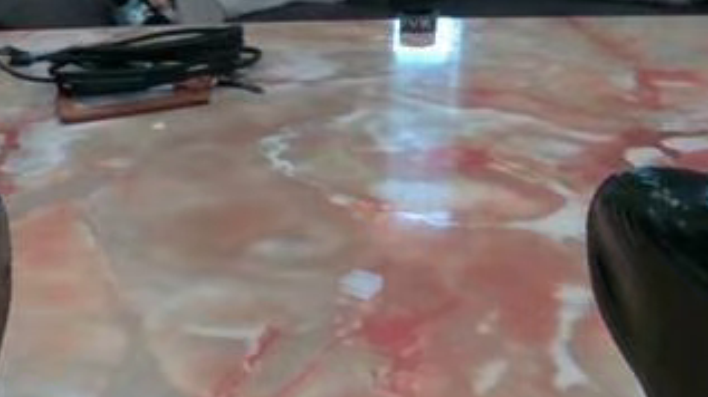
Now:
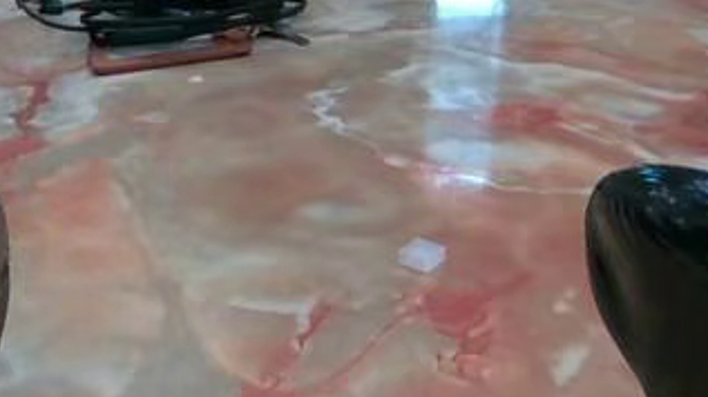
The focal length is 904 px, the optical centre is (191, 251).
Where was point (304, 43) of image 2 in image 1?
[259, 91]
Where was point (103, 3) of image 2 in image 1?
[70, 55]
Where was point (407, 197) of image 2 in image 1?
[350, 233]
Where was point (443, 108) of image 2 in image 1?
[384, 151]
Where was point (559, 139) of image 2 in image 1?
[489, 178]
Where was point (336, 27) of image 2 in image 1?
[289, 76]
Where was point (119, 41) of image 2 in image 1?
[85, 91]
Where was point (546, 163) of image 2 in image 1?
[475, 200]
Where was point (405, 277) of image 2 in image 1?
[346, 304]
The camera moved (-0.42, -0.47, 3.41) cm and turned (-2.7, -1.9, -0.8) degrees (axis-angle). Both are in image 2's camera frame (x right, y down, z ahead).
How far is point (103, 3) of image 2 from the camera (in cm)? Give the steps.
In image 1: (70, 55)
Lens distortion: small
Without the rotation = (70, 55) rotated by (2.7, 1.9, 0.8) degrees = (102, 9)
Disparity in y = 9 - 3 = 6 px, too small to triangulate
Estimated depth: about 63.6 cm
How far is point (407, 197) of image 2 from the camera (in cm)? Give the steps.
In image 1: (350, 233)
Lens distortion: small
Without the rotation = (350, 233) rotated by (2.7, 1.9, 0.8) degrees = (382, 193)
Disparity in x = 382 - 407 = -25 px
Pixels from centre = 382 - 191 = 191 px
Depth = (focal length * move right - pixels from centre * move ahead) / disparity = (904 * (-0.42) - 191 * 3.41) / (-25) = (-379.68 - 651.31) / (-25) = -1030.99 / (-25) = 41.2 cm
